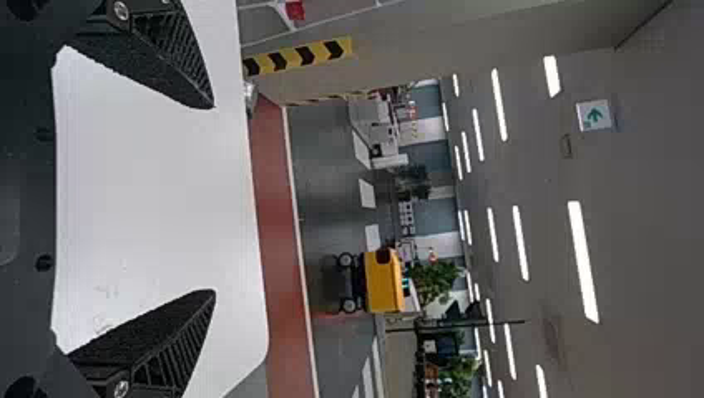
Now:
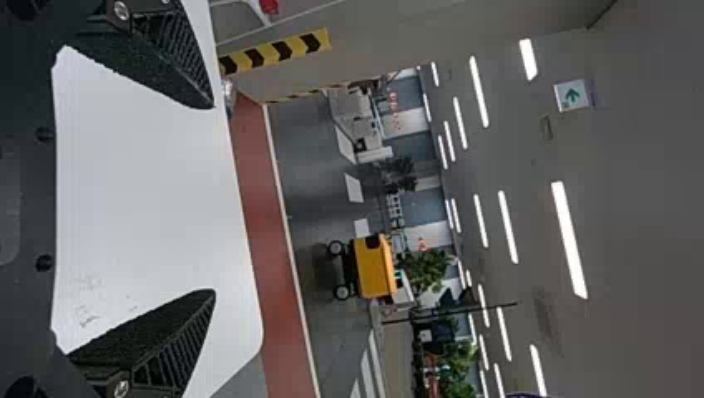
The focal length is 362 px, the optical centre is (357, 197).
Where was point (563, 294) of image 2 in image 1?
[573, 315]
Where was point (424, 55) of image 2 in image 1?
[444, 66]
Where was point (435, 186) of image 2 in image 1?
[449, 196]
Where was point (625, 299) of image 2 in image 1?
[638, 327]
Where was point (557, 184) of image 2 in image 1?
[573, 204]
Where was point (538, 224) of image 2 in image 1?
[552, 243]
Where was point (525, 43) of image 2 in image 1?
[549, 60]
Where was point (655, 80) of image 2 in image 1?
[682, 105]
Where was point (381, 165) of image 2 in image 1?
[395, 171]
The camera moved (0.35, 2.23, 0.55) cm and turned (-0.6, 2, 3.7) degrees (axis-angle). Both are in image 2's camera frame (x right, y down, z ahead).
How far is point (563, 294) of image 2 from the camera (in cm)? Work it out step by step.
Match in image 1: (573, 315)
Lens distortion: small
Without the rotation = (573, 315) rotated by (0.6, -2, -3.7) degrees = (562, 295)
Shift in x = 562 - 563 = -1 px, too small to triangulate
Depth by eye ≈ 437.6 cm
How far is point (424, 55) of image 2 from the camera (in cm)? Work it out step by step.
Match in image 1: (444, 66)
Lens distortion: small
Without the rotation = (444, 66) rotated by (0.6, -2, -3.7) degrees = (422, 58)
Shift in y = 58 - 55 = 3 px, too small to triangulate
Depth by eye ≈ 271.7 cm
